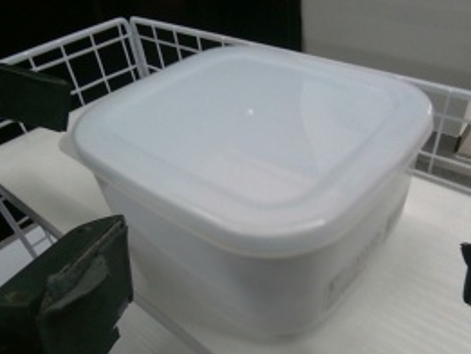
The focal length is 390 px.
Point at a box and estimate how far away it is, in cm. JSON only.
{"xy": [248, 152], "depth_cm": 14.6}
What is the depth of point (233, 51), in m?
0.213
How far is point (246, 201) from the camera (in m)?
0.123
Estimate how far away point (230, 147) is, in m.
0.149
